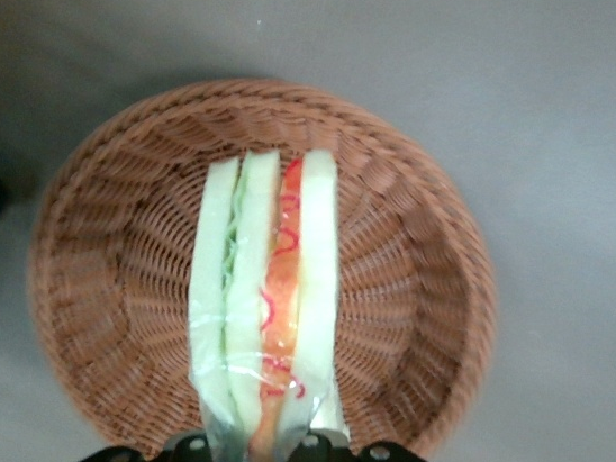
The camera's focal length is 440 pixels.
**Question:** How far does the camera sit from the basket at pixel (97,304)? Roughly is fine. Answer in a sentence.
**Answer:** It's roughly 0.31 metres from the lens.

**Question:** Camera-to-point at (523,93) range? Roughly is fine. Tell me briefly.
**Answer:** 0.26 metres or so.

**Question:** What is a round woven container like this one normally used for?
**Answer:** It is normally used for holding or serving food and other small items.

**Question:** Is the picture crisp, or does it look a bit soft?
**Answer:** A bit soft and slightly blurry.

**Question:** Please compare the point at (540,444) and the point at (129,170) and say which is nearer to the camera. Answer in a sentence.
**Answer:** The point at (129,170) sits closer.

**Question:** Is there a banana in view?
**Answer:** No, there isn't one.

